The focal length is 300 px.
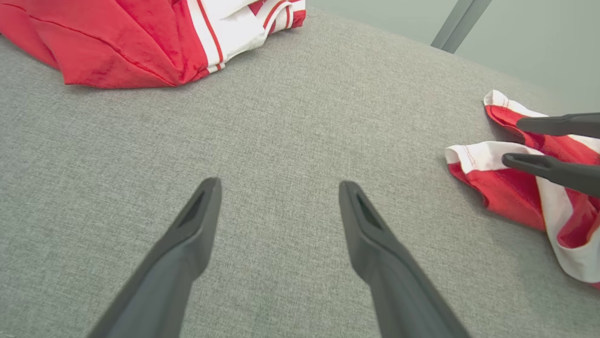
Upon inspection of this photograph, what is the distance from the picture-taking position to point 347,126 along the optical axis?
0.245 m

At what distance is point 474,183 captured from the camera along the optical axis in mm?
232

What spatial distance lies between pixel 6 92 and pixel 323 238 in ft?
0.765

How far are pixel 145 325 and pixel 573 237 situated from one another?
27.7 cm

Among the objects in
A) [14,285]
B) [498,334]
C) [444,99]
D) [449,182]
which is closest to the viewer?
[14,285]

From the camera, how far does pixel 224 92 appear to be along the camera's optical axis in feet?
0.747

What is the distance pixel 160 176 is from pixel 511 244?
9.76 inches

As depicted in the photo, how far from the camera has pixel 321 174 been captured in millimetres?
208

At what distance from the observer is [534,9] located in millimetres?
647

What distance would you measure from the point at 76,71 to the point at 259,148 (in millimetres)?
134

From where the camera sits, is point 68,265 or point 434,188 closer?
point 68,265

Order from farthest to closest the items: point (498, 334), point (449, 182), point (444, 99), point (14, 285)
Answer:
point (444, 99) → point (449, 182) → point (498, 334) → point (14, 285)

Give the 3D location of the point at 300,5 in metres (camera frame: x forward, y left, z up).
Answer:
(0.305, 0.000, 0.169)

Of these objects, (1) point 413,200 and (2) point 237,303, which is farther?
(1) point 413,200

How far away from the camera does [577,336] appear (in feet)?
0.638

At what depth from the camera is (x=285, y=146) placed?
0.213 meters

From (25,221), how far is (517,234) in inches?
12.64

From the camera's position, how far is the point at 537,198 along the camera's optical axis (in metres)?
0.234

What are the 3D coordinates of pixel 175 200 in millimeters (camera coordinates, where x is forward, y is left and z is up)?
(167, 74, -18)

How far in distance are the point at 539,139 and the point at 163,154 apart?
300 mm

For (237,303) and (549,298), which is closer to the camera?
(237,303)

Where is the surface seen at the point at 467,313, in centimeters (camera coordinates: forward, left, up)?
(18.4, -10.2, -8.8)

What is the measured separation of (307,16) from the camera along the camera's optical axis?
35.6cm
